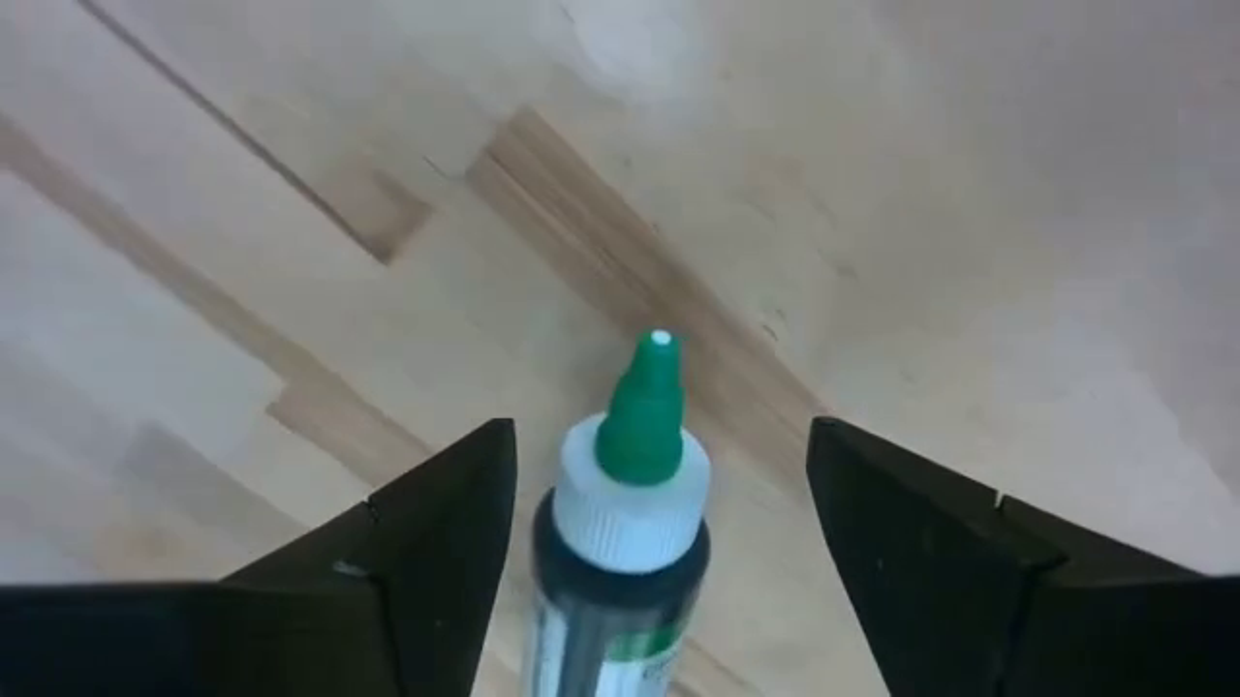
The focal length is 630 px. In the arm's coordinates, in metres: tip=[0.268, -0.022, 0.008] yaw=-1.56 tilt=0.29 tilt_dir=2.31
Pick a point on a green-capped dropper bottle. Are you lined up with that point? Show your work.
Green-capped dropper bottle: pixel (622, 541)
Where the gripper would land: (677, 456)
Offset right in the picture ≈ -0.007 m
Offset up in the picture ≈ -0.010 m
Picture right, in the arm's axes = (cos(yaw), sin(yaw)) = (cos(-1.56), sin(-1.56)) = (0.011, -1.000)
Picture up, in the arm's axes = (-sin(yaw), cos(yaw)) = (1.000, 0.011)
Move = offset right * picture right + offset up * picture up = -0.007 * (0.011, -1.000) + (-0.010) * (1.000, 0.011) = (-0.010, 0.007) m
Target = tip + move = (0.268, -0.022) + (-0.010, 0.007) = (0.258, -0.015) m
Distance to move = sqrt((-0.010)^2 + 0.007^2) = 0.012 m
Lined up (within 0.02 m)? 0.012 < 0.02, so yes
